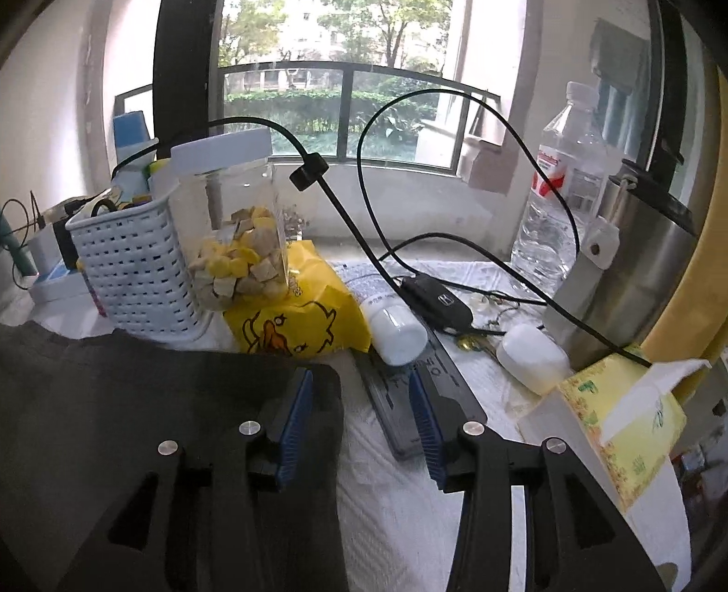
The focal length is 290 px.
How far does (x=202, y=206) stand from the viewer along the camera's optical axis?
0.464 ft

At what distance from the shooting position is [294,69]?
1212mm

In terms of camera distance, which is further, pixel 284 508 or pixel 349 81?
pixel 349 81

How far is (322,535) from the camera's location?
0.10 metres

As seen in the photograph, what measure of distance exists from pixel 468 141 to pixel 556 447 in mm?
1912

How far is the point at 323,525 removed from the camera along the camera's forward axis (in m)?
0.10

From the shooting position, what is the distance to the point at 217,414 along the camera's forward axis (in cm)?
13.9

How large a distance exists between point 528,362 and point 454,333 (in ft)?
0.20

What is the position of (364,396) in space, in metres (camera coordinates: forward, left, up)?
(0.171, 0.000, -0.063)

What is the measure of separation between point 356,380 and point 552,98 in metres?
2.01

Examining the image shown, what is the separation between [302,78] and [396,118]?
0.66 m

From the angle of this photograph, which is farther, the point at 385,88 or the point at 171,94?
the point at 385,88

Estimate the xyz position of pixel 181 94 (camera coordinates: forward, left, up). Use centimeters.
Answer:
(19.2, 18.5, 20.7)

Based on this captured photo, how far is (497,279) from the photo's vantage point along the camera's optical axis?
0.28 m

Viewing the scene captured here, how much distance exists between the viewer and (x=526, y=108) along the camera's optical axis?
4.213 ft

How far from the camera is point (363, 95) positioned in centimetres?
137.9

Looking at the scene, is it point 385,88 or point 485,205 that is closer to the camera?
point 385,88

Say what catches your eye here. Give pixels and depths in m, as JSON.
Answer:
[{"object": "grey flat case", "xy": [401, 413], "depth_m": 0.156}]
